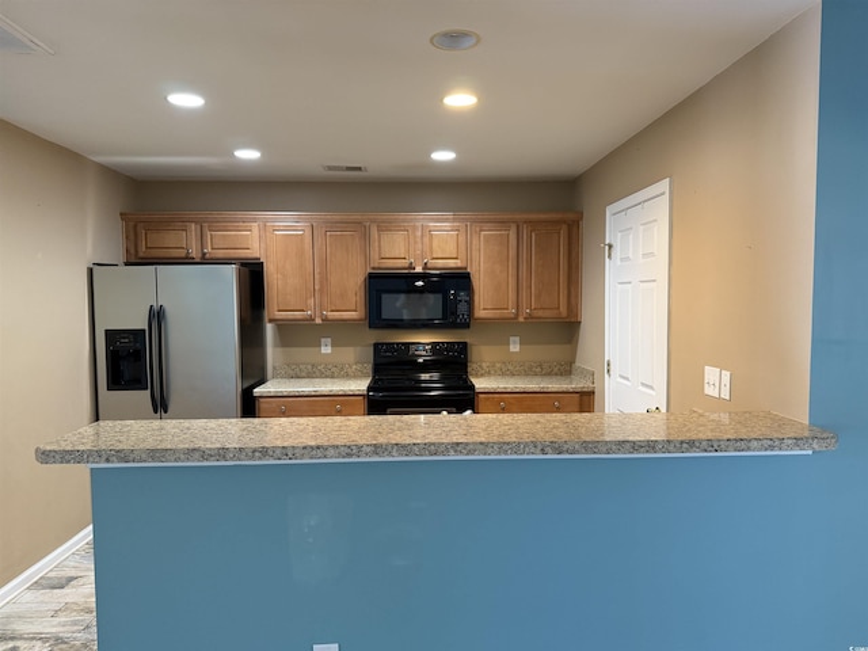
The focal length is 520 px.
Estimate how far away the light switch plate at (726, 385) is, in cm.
204.3
